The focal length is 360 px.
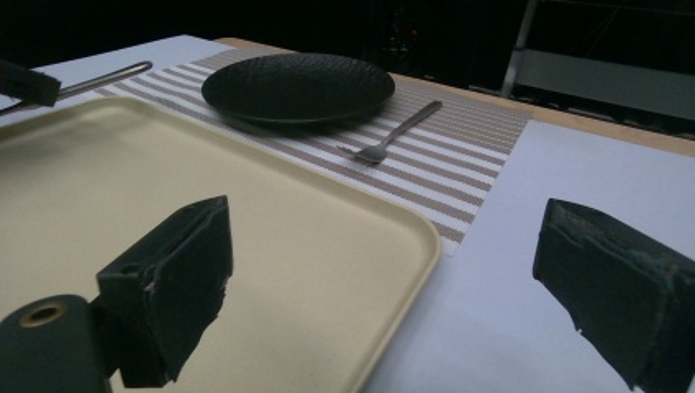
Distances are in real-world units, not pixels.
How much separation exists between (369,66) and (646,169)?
302 millimetres

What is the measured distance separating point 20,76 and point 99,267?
0.179 metres

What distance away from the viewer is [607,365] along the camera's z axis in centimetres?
16.8

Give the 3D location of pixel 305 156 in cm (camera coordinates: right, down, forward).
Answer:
(-3.6, -3.5, 31.2)

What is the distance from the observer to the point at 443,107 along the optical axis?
0.408m

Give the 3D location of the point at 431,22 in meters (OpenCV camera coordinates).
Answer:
(0.410, -0.841, 1.714)

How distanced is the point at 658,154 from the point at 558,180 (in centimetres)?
12.7

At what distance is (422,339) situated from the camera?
17.8cm

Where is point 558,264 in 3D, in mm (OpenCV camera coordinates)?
(49, 16, 82)

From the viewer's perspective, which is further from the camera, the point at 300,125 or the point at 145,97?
the point at 145,97

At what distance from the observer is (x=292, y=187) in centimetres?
26.9

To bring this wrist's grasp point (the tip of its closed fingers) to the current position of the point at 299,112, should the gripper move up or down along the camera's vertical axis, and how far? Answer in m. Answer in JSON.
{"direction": "up", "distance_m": 0.092}

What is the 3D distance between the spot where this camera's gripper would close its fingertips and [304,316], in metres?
0.095

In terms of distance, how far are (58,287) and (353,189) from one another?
0.596ft

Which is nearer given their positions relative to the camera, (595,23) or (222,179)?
(222,179)

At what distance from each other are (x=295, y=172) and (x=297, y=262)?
8.6 centimetres

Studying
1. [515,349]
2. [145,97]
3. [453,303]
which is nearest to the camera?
[515,349]

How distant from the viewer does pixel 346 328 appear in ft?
0.586

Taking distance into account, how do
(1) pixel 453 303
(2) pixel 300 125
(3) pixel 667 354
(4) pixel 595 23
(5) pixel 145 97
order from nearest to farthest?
(3) pixel 667 354 < (1) pixel 453 303 < (2) pixel 300 125 < (5) pixel 145 97 < (4) pixel 595 23

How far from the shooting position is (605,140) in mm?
354

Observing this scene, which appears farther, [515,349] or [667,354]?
[515,349]

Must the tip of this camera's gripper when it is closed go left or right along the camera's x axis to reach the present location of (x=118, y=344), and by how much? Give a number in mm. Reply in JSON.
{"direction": "left", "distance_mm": 49}

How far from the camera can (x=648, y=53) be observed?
136.0cm

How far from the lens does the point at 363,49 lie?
158.8 centimetres

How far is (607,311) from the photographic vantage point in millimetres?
69

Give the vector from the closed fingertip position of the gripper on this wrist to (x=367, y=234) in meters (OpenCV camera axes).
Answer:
(0.005, 0.019, 0.119)

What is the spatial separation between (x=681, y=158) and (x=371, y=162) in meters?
0.288
